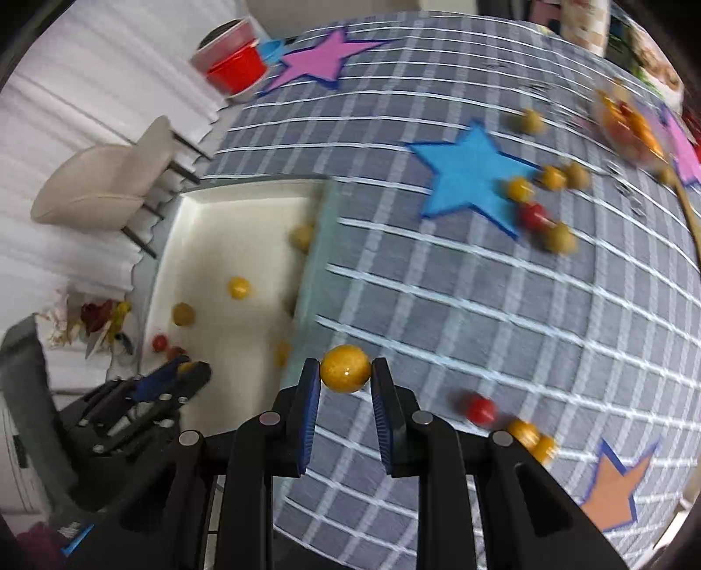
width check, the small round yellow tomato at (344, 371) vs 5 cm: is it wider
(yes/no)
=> no
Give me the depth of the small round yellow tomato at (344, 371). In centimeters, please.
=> 11.2
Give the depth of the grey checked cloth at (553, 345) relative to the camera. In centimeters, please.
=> 15.2
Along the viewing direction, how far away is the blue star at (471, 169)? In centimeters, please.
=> 19.6
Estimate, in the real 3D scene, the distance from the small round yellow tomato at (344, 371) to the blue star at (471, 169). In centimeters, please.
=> 19.9
